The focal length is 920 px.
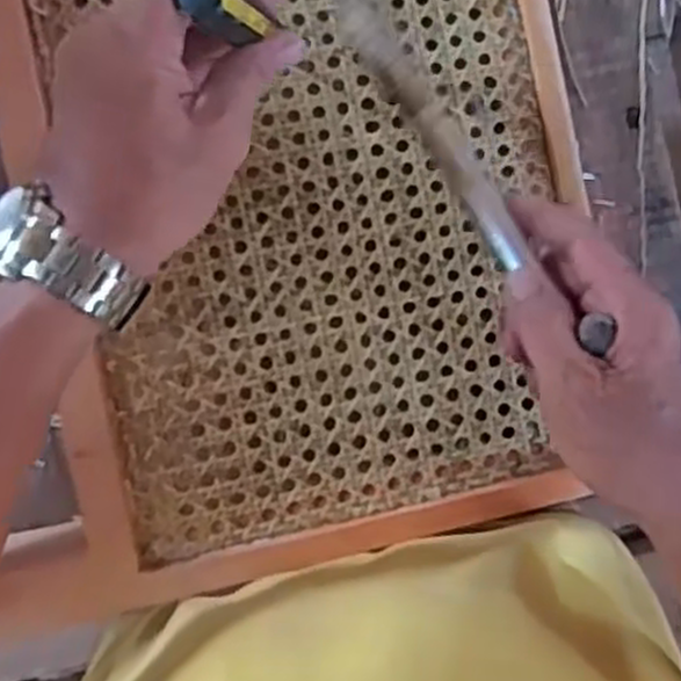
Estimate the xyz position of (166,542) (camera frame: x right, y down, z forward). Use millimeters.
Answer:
(-92, 108, 532)

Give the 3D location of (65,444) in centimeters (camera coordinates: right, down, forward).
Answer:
(-14.4, 5.4, 52.4)

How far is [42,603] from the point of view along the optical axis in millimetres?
523

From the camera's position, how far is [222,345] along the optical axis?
526 millimetres

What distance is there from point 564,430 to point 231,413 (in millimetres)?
219

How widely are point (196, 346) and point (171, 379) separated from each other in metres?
0.02

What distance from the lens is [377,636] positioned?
1.139 ft

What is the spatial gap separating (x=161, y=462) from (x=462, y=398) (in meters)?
0.17

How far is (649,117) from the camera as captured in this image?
0.54 metres

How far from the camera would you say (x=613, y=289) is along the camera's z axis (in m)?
0.38

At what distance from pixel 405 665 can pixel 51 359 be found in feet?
0.56

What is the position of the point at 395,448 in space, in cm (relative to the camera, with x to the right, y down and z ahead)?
(3.2, 6.1, 53.6)

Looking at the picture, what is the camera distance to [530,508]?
53.5 centimetres

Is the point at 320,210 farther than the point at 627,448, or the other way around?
the point at 320,210

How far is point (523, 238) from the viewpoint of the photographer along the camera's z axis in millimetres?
413

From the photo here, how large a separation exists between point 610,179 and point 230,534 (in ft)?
1.00

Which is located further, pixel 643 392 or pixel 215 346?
pixel 215 346

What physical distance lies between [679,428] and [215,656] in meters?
0.20

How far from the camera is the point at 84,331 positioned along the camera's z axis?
369mm

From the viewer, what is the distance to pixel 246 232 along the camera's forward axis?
1.713ft
